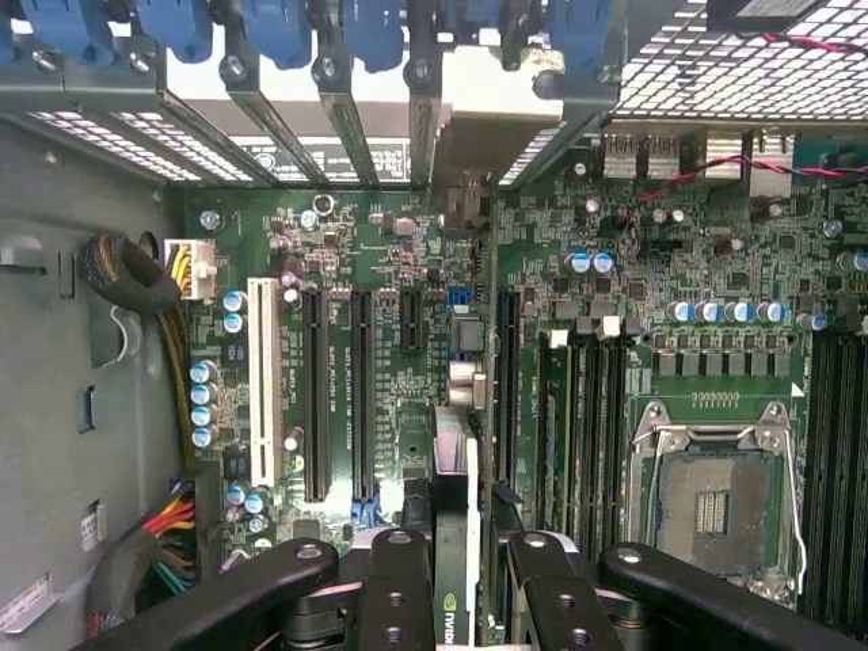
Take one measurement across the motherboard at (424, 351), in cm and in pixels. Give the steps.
Real span ~ 27.6 cm
Opposite edges: (192, 332), (815, 385)
Apparent span = sqrt((815 - 192)**2 + (385 - 332)**2) = 625 px
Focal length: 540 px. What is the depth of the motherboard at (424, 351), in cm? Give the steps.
Distance = focal length * real span / apparent span = 540 * 27.6 / 625 = 23.8 cm
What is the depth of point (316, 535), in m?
0.23
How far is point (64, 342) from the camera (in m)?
0.16
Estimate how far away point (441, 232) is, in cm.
22.7
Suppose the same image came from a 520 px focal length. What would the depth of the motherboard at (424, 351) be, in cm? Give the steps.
Distance = focal length * real span / apparent span = 520 * 27.6 / 625 = 23.0 cm
